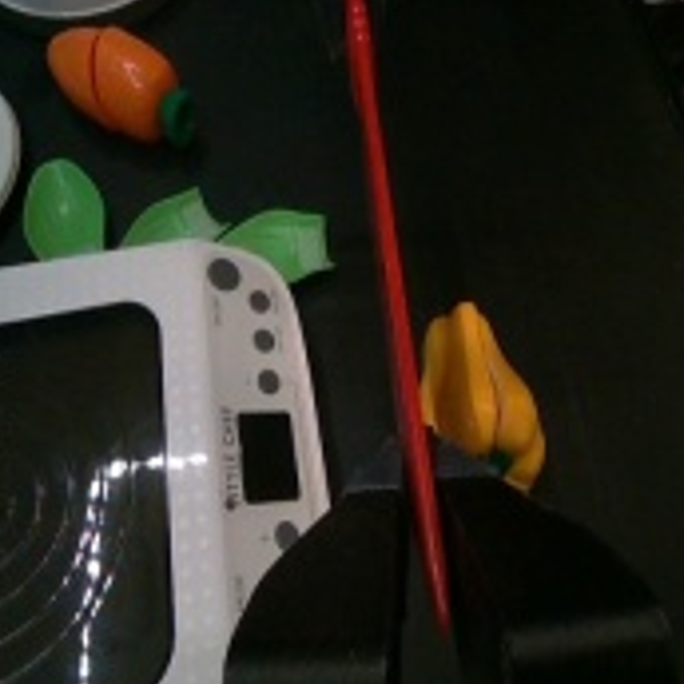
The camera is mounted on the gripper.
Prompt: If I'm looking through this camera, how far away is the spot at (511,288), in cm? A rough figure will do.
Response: 29 centimetres.

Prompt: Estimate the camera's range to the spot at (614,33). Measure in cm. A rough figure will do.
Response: 37 centimetres.

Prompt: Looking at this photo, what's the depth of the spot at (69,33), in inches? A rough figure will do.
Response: 12 inches.

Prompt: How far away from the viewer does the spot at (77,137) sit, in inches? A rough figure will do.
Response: 13 inches.

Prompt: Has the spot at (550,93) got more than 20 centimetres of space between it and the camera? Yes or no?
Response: Yes.

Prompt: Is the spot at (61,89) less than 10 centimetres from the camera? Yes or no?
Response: No.

